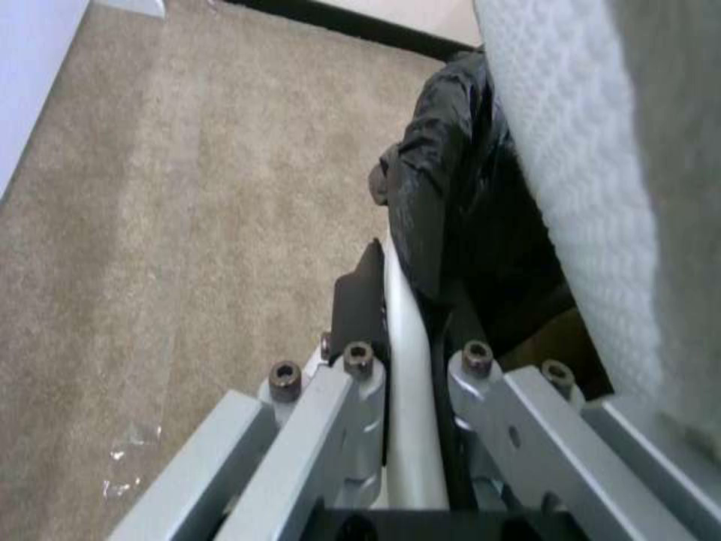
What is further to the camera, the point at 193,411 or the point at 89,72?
the point at 89,72

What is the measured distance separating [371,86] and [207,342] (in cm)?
64.9

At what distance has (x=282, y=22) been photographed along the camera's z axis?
0.945 m

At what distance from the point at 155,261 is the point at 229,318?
12.9 centimetres

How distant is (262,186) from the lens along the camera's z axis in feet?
2.160

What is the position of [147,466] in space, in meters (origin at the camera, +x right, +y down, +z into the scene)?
(-0.240, 0.166, 0.410)

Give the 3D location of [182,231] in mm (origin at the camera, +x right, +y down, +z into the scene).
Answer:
(-276, -46, 566)

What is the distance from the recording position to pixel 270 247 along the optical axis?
1.971 feet

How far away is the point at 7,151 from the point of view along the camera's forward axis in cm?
50.2

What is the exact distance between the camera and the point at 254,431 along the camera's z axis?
77mm

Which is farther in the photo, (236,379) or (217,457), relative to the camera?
(236,379)

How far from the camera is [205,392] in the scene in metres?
0.464

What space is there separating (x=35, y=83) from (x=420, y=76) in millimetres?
837

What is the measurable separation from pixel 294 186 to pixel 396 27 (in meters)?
0.573

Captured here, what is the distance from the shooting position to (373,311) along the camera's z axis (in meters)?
0.107

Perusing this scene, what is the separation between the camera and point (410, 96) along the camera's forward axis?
0.954 metres

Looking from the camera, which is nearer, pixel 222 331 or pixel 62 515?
pixel 62 515

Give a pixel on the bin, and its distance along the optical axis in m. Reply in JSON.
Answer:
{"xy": [451, 194], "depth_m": 0.132}
